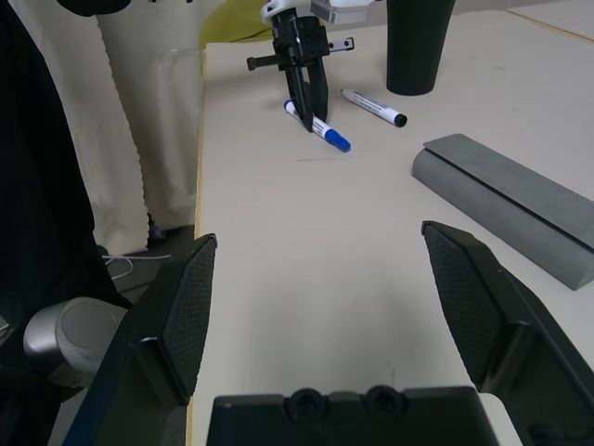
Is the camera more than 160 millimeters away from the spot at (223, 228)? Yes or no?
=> yes
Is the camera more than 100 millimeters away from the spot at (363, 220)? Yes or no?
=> yes
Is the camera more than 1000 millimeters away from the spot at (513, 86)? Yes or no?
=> no
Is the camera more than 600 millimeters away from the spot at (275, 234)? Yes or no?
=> no
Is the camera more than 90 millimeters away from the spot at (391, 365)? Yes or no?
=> yes
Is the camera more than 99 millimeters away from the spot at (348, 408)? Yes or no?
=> no
